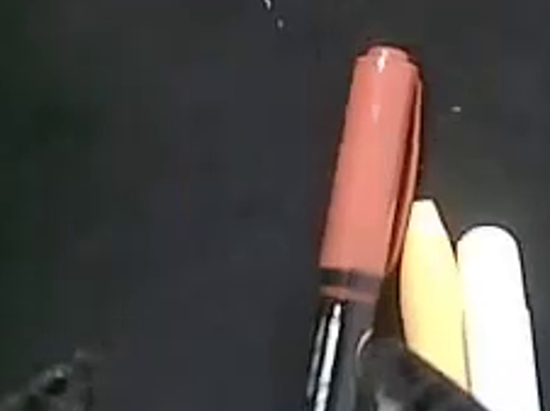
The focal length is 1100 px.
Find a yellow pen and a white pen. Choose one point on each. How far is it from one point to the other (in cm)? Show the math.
Yellow pen: pixel (429, 297), depth ≈ 20.1 cm
White pen: pixel (497, 319), depth ≈ 20.0 cm
Offset in the image plane ≈ 1.3 cm
Depth offset = 20.1 - 20.0 = 0.1 cm
Distance = √(offset in the image plane² + depth offset²) = √(1.3² + 0.1²) = 1.3 cm
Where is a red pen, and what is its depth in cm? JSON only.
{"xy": [368, 198], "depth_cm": 19.8}
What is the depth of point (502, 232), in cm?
20.6
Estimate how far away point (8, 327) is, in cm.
20.1
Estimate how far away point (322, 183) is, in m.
0.207
